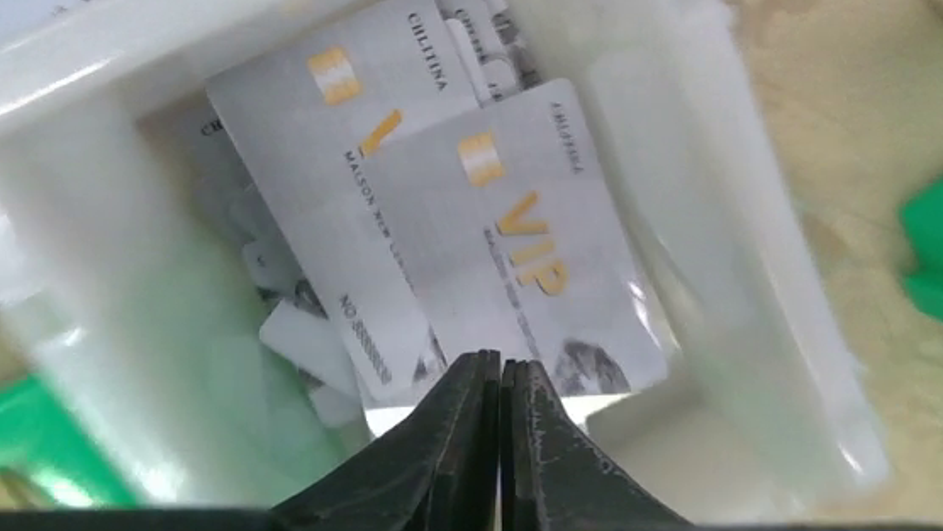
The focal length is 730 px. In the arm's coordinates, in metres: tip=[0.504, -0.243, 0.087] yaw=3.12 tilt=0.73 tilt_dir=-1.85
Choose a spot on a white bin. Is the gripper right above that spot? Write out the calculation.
White bin: at (22, 141)
Going straight down, the gripper lands at: (474, 327)
Error right in the picture ≈ -0.074 m
Error up in the picture ≈ 0.044 m
Picture right, in the arm's axes = (cos(yaw), sin(yaw)) = (cos(3.12), sin(3.12)) = (-1.000, 0.022)
Picture up, in the arm's axes = (-sin(yaw), cos(yaw)) = (-0.022, -1.000)
Move = error right × picture right + error up × picture up = -0.074 × (-1.000, 0.022) + 0.044 × (-0.022, -1.000) = (0.073, -0.046) m
New position = tip + move = (0.504, -0.243) + (0.073, -0.046) = (0.577, -0.289) m
Distance to move = √(0.073² + (-0.046)²) = 0.086 m
Lined up (within 0.02 m)? 0.086 ≥ 0.02, so no
